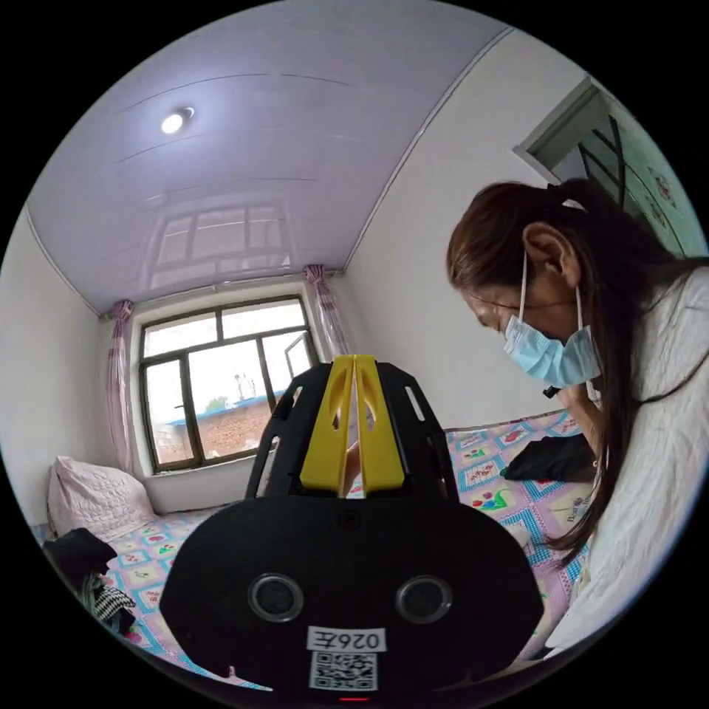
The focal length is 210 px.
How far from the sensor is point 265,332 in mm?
2258

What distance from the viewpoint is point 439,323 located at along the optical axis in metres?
1.58

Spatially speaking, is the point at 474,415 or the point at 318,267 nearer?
the point at 474,415

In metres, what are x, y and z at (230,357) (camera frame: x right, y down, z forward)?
(-1.415, -0.039, 2.033)

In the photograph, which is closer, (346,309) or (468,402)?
(468,402)

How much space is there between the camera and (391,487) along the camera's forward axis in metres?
0.06

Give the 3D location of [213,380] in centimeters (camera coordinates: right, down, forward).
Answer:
(-155.1, 20.6, 189.0)

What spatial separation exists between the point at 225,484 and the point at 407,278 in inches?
101.47

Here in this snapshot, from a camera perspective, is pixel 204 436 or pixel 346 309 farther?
pixel 346 309

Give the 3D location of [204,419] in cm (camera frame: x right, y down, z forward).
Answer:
(-158.1, 60.2, 174.1)

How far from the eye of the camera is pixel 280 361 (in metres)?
2.26

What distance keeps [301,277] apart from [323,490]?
2.70 meters

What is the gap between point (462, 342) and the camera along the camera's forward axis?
4.712ft

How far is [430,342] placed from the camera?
1.70 meters

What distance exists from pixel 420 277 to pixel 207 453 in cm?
263.1

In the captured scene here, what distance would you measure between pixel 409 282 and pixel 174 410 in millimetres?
2682

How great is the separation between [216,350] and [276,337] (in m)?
0.71

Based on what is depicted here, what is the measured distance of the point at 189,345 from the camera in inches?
74.07

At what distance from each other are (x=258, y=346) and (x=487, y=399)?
2.29m

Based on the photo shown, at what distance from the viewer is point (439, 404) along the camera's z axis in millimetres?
1734

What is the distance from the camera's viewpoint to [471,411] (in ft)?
4.80
